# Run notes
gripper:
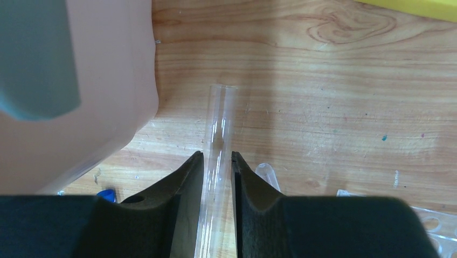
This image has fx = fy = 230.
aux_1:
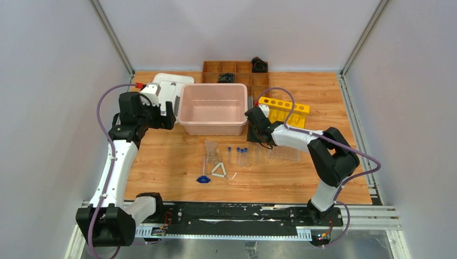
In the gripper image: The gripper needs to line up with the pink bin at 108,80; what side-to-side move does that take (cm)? left 4.8 centimetres
